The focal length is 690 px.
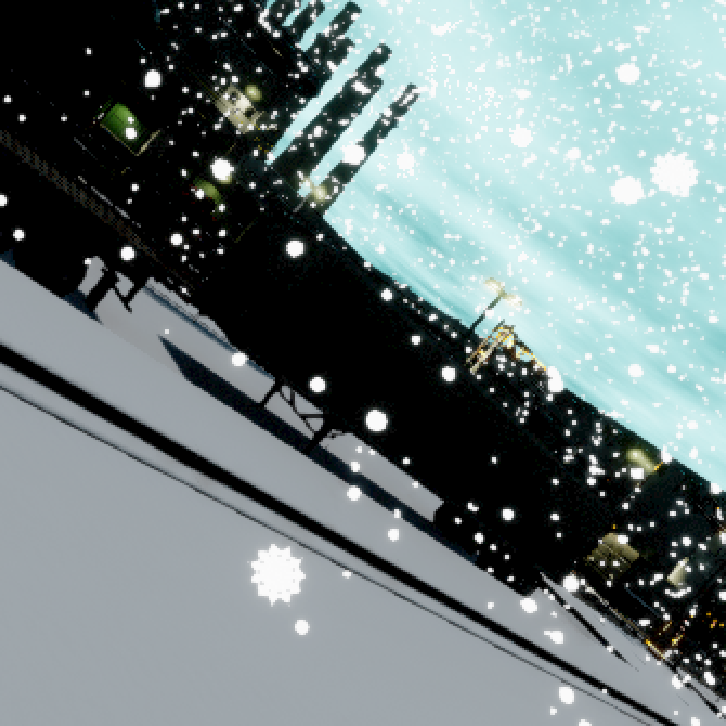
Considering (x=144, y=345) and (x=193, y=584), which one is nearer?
(x=193, y=584)

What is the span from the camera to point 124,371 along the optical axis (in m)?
8.95

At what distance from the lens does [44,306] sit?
852 cm

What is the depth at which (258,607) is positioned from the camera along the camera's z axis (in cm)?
705

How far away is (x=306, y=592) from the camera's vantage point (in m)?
8.48

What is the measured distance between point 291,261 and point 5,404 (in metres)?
8.37

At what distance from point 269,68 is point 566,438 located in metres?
50.3

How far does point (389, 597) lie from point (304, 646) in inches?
166

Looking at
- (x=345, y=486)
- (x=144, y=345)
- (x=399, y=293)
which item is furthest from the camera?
(x=399, y=293)

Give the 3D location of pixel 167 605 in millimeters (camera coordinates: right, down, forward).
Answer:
(-1575, 1893, 5639)

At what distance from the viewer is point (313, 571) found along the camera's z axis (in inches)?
369

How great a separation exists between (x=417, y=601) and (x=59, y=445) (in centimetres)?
744

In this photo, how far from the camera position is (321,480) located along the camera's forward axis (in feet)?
43.4

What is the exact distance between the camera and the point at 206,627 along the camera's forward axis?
19.3 ft

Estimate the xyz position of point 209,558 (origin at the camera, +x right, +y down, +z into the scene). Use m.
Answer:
(-1.55, 1.88, 7.02)

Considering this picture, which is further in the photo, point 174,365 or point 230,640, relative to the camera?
point 174,365

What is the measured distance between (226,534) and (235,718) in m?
2.91

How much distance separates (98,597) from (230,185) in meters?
34.6

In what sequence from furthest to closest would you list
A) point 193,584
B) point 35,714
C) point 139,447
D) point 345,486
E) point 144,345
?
point 345,486 > point 144,345 > point 139,447 > point 193,584 > point 35,714

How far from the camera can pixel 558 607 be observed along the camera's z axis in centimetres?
3166

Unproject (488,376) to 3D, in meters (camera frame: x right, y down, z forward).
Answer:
(10.98, 0.72, 67.72)

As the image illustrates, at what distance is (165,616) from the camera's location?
5.48 meters

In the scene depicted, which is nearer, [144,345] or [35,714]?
[35,714]
